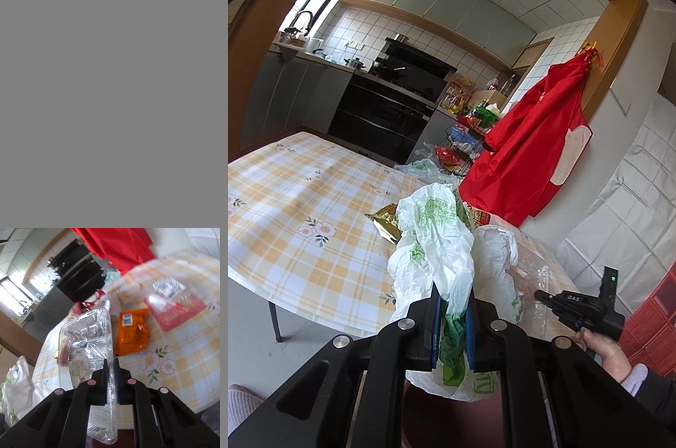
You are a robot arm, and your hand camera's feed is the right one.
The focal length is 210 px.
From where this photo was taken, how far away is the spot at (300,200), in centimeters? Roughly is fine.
About 33 cm from the camera.

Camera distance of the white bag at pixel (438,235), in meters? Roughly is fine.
0.12 m from the camera.

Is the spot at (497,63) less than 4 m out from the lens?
yes

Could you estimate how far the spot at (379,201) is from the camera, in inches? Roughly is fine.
Around 19 in.

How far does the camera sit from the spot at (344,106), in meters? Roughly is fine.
Maybe 1.63 m.

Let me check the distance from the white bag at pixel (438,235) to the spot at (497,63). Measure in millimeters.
My estimate is 2633 mm.

